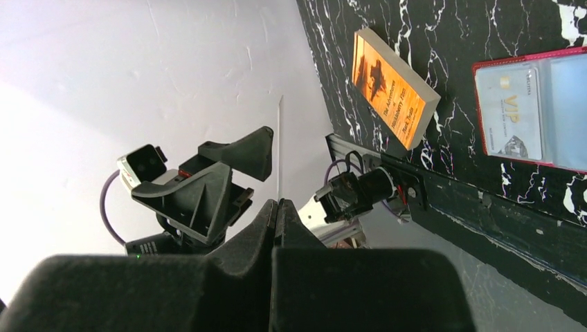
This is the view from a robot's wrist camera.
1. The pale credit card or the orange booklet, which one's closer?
pale credit card
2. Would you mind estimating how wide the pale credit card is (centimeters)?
5.5
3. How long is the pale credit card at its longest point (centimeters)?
9.2
